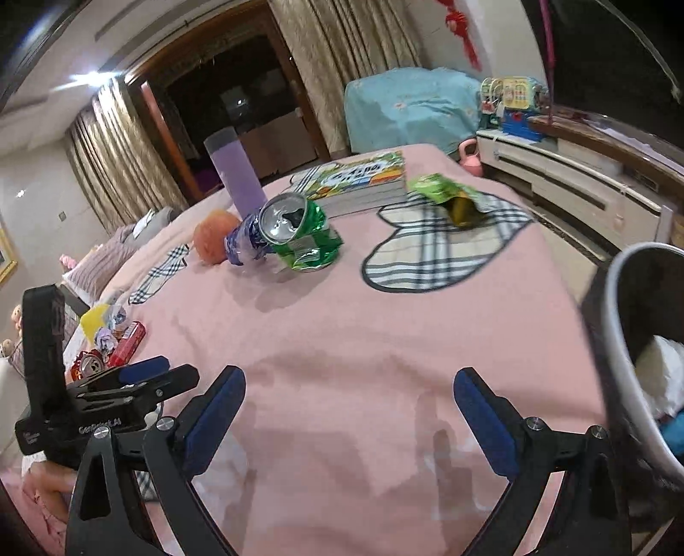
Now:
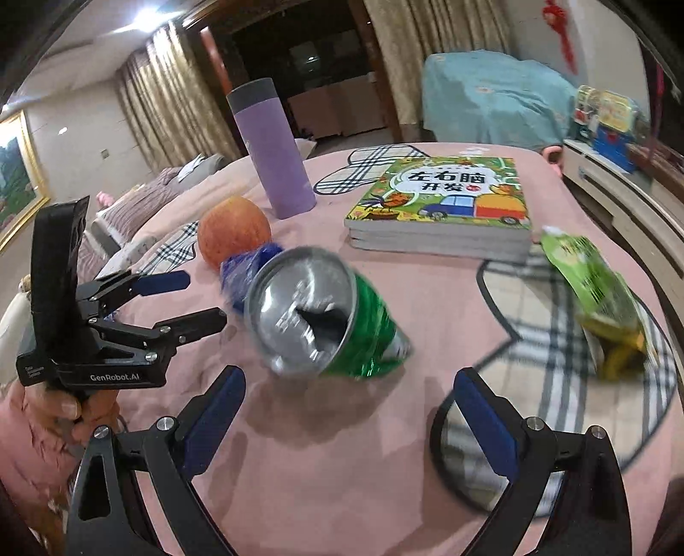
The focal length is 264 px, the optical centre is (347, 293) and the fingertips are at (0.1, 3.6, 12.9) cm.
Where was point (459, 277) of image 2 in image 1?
[366, 216]
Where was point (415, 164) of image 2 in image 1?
[336, 170]
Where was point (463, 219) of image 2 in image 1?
[363, 187]
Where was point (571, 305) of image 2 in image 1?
[435, 209]
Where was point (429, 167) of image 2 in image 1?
[345, 170]
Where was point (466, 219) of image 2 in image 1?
[364, 186]
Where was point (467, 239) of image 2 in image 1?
[367, 196]
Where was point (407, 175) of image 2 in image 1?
[331, 177]
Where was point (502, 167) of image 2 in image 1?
[393, 157]
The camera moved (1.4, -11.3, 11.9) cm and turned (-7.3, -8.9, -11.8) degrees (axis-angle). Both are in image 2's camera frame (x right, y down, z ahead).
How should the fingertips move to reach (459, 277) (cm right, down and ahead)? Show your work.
Same point in image 1: (366, 216)
Lens distortion: small
Corrected for the turn = (366, 216) rotated by (7.3, 8.9, 11.8) degrees = (430, 186)
Shift in y = 186 − 277 = -91 px
Pixels from centre = 186 − 293 = -107 px
Depth = (focal length × move down − pixels from centre × move ahead) ÷ shift = (264 × (-11.3) − (-107) × 11.9) ÷ (-91) = (-2983.2 − (-1273.3)) ÷ (-91) = -1709.9 ÷ (-91) = 18.8 cm
Right of the camera ≈ 8.6 cm
Down from the camera ≈ -1.2 cm
Offset = (right, down, depth) − fingertips = (8.6, -1.2, 18.8) − (0.1, 3.6, 12.9) = (8.5, -4.8, 5.9) cm
Would closing now pinch that exact spot? no
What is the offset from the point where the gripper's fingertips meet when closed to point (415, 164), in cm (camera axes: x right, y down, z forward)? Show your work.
Same point in image 1: (336, 170)
Lens distortion: large, but it has little effect on this depth
Corrected for the turn = (336, 170) rotated by (7.3, 8.9, 11.8) degrees = (409, 129)
Shift in y = 129 − 164 = -35 px
Pixels from centre = 129 − 293 = -164 px
Depth = (focal length × move down − pixels from centre × move ahead) ÷ shift = (264 × (-11.3) − (-164) × 11.9) ÷ (-35) = (-2983.2 − (-1951.6)) ÷ (-35) = -1031.6 ÷ (-35) = 29.5 cm
Right of the camera ≈ 8.6 cm
Down from the camera ≈ -16.3 cm
Offset = (right, down, depth) − fingertips = (8.6, -16.3, 29.5) − (0.1, 3.6, 12.9) = (8.5, -19.9, 16.6) cm
Would closing now pinch that exact spot? no
